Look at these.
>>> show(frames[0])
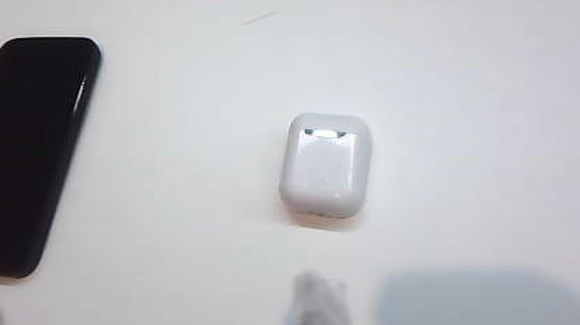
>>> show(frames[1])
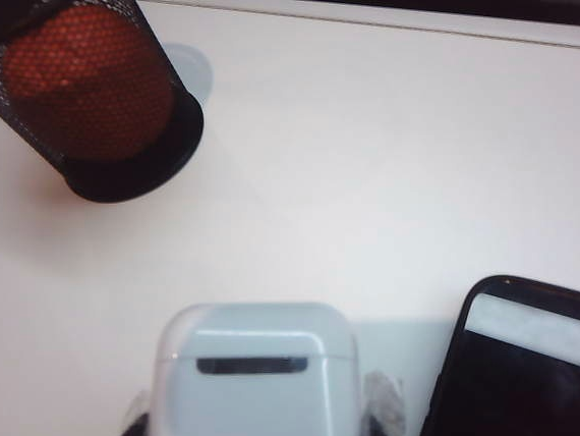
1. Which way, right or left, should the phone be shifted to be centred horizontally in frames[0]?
right
